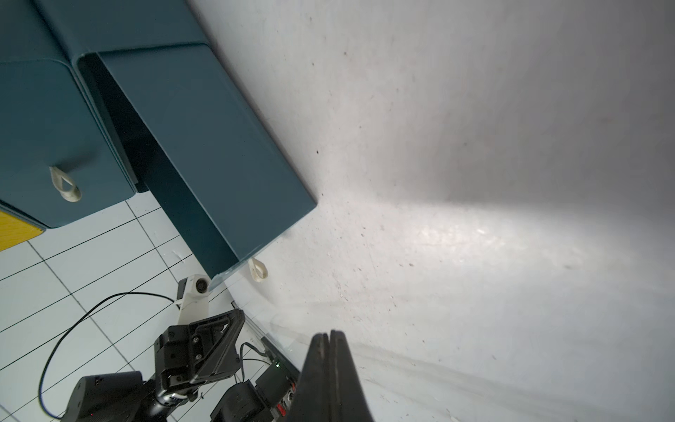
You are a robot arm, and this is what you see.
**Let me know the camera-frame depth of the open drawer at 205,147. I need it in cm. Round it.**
14 cm.

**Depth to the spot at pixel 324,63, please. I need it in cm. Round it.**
11 cm.

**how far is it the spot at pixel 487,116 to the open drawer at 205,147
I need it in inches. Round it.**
5 in.

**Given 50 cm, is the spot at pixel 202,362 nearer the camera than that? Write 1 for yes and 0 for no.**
1

